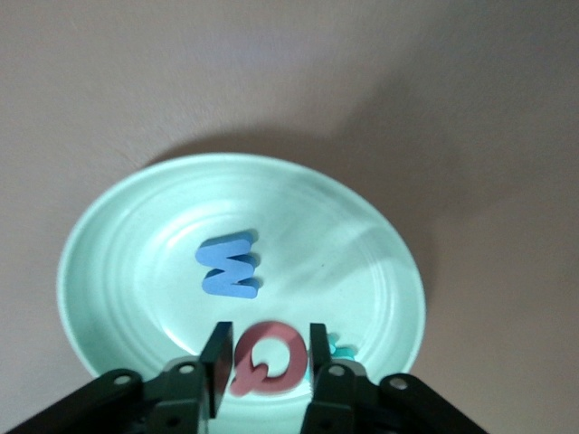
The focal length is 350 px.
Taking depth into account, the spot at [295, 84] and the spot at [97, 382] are 0.14 m apart.
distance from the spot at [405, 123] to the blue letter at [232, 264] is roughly 0.12 m
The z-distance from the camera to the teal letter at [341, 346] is 0.23 m.
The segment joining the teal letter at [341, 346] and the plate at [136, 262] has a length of 0.14 m.
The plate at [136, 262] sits 0.21 m from the camera.
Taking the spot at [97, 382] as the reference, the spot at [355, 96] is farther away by 0.06 m.
